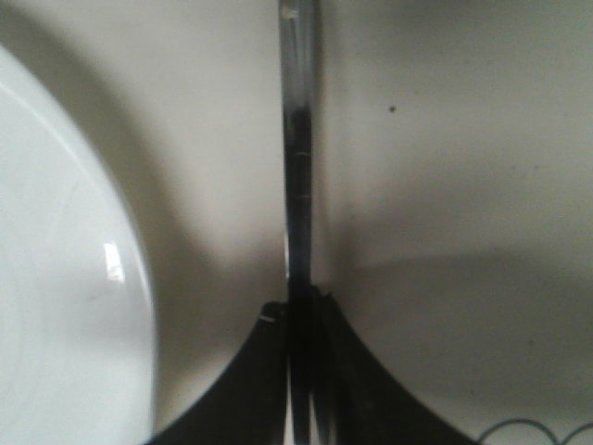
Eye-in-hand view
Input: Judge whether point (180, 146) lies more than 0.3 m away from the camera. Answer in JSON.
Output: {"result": false}
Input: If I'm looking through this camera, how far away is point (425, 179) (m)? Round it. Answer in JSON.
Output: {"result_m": 0.12}
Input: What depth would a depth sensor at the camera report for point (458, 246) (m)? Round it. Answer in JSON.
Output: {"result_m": 0.12}
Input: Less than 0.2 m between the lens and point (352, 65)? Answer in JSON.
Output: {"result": true}
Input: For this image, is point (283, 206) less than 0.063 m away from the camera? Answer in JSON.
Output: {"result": false}
